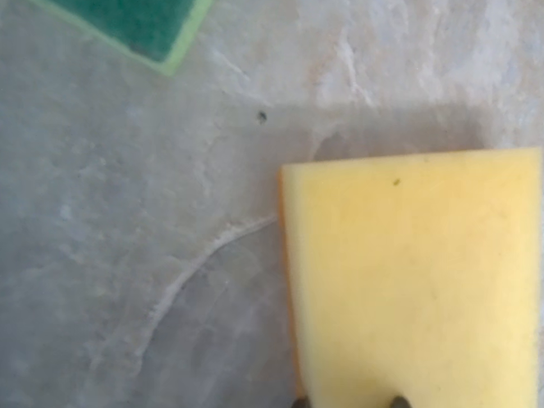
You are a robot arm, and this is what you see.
true distance the spot at pixel (310, 380) to the spot at pixel (360, 5):
8.6 cm
true distance the spot at pixel (171, 320) to the spot at pixel (441, 65):
9.6 cm
true distance the spot at pixel (241, 123) to the spot at pixel (520, 47):
9.3 cm
sensor-to-spot at pixel (241, 123) distance:
9.3 cm
depth to the spot at pixel (171, 320):
9.5 cm
the spot at pixel (360, 5) z distance from camera:
9.5 cm
the spot at pixel (195, 300) depth value:
9.5 cm
